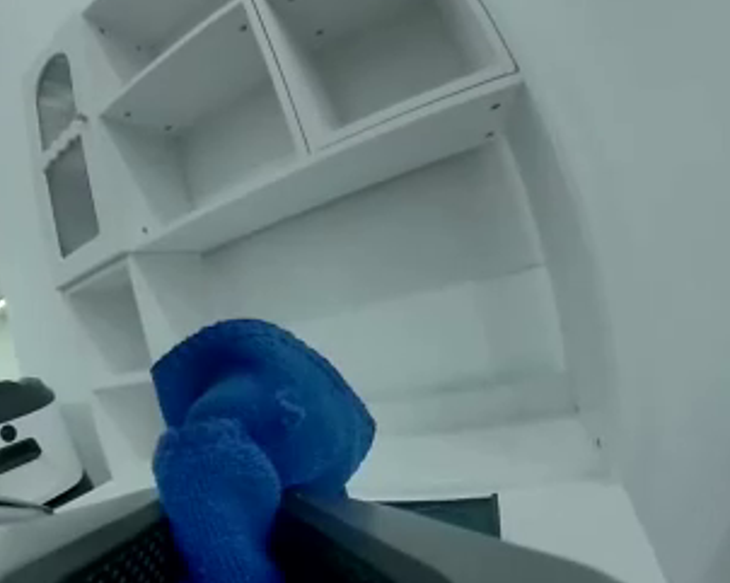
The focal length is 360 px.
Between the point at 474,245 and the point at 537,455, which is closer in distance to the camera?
the point at 537,455

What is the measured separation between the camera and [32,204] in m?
1.05

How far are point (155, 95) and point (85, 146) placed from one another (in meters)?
0.19

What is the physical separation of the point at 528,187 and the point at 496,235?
106 millimetres

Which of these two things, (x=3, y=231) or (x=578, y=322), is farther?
(x=3, y=231)

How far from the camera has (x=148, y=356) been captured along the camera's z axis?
0.87 metres

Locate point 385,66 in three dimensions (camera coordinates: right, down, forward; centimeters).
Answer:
(6.2, -44.2, 68.8)

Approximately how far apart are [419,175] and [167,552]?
2.394ft

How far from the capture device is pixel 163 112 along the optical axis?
69.8 centimetres

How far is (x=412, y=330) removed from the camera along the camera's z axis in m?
0.75

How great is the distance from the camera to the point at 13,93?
1.05m

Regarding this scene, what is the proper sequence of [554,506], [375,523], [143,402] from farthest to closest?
[143,402]
[554,506]
[375,523]

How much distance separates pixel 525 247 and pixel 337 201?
1.225ft

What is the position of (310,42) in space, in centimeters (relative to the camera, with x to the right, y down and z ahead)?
(-8.0, -50.5, 66.7)

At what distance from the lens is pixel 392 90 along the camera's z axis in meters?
0.69

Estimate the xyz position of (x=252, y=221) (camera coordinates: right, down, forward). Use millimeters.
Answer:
(-221, -145, 710)

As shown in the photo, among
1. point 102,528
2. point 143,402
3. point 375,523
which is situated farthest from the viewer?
point 143,402

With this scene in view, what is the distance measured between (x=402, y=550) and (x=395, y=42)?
0.82 m

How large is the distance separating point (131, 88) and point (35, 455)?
1.09 meters

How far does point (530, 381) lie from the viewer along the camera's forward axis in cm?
67.8

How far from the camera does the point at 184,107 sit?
2.362ft

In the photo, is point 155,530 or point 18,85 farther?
point 18,85

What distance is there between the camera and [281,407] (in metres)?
0.09
